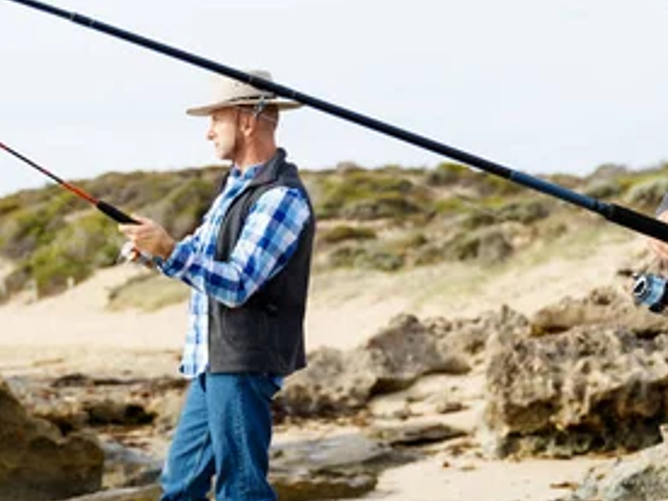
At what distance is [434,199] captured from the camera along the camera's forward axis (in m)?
40.4

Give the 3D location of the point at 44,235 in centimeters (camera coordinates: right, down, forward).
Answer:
(-714, -34, 4003)

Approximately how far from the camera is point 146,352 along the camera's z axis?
25.2m

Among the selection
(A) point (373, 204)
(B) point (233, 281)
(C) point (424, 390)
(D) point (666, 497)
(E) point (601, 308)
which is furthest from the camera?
(A) point (373, 204)

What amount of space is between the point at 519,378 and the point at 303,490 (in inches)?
66.7

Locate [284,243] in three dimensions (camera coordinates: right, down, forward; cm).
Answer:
(-17, -2, 553)

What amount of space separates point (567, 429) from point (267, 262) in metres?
5.67

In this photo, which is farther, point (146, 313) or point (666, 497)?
point (146, 313)

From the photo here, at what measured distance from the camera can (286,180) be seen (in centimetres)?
571

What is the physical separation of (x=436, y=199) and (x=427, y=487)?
30.4 m

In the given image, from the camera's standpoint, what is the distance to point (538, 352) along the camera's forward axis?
10787mm

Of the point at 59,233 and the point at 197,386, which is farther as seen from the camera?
the point at 59,233

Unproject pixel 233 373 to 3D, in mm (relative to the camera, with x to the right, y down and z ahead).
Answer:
(-351, 433, 5581)

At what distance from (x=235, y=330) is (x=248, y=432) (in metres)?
0.36

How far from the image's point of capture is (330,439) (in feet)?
39.8

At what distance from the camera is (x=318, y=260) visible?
29620 mm

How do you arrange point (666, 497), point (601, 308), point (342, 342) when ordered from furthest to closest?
1. point (342, 342)
2. point (601, 308)
3. point (666, 497)

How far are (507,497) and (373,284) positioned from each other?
17238mm

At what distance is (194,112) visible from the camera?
5838mm

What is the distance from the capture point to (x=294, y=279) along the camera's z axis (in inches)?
222

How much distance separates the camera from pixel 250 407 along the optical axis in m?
5.60

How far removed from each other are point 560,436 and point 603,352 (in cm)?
66

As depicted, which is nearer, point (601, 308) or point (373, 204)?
point (601, 308)
